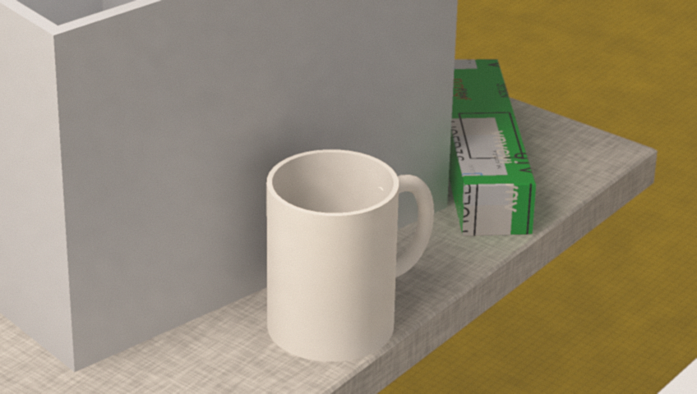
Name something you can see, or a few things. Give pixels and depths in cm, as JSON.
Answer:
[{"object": "mug", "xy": [337, 252], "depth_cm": 115.9}]

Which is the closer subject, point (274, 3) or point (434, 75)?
point (274, 3)

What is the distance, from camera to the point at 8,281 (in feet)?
3.98

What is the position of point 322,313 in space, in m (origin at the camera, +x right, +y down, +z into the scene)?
(-0.015, 0.069, 1.181)

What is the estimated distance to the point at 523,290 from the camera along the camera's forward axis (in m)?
2.52

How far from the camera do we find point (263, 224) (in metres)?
1.24

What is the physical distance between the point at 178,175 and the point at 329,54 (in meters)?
0.12

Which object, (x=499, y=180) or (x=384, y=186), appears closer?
(x=384, y=186)

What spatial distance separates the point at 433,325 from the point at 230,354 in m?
0.13

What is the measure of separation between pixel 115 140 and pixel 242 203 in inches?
4.60

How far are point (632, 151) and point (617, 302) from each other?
109.3 centimetres

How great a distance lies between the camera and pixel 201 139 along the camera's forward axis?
1177 millimetres

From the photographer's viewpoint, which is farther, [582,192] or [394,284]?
[582,192]

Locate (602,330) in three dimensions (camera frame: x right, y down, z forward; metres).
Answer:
(0.309, 0.162, 2.446)

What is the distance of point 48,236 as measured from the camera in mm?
1153

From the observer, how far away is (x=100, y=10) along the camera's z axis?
5.251 ft

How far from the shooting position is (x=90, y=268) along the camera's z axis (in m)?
1.16

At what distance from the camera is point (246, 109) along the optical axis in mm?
1191
